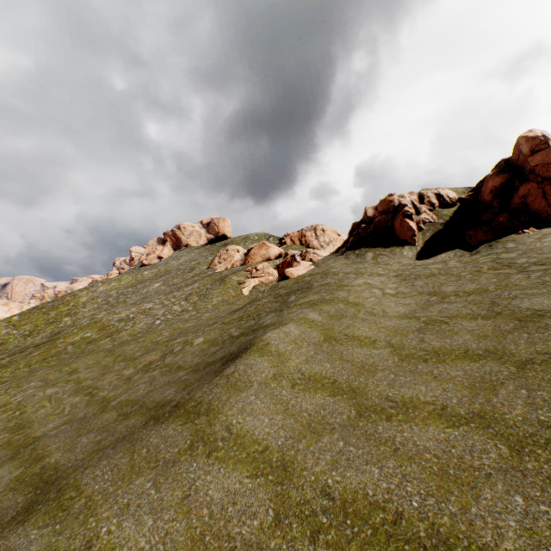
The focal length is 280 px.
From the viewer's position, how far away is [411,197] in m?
28.0

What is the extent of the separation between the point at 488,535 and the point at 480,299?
434 inches

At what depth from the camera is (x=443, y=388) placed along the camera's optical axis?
7230mm

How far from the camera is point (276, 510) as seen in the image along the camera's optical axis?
4883 millimetres

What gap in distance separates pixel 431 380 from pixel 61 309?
244ft

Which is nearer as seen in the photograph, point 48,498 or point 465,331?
point 48,498

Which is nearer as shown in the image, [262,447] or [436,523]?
[436,523]

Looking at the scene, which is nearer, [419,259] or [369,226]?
[419,259]

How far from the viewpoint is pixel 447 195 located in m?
26.7

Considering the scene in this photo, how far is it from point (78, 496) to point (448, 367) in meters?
10.0

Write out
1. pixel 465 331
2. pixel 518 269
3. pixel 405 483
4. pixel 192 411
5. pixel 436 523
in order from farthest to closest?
pixel 518 269 → pixel 465 331 → pixel 192 411 → pixel 405 483 → pixel 436 523

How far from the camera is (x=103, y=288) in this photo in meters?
69.6

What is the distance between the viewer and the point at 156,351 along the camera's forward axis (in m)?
20.8

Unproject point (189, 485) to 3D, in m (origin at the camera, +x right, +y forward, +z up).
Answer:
(-1.77, 5.70, -4.35)

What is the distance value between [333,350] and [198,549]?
7.12 meters

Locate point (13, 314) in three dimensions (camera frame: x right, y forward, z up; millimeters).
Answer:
(-62446, 65625, -9331)

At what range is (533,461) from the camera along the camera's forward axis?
4.58 meters

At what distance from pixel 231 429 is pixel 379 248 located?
74.1ft

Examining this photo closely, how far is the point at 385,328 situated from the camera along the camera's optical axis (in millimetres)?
11797

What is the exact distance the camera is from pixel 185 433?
7.40 metres

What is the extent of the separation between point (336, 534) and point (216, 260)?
71.1 m

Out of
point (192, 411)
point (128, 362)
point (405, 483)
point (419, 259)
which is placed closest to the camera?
point (405, 483)

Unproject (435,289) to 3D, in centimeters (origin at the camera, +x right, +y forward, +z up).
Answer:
(882, 1522, -78)
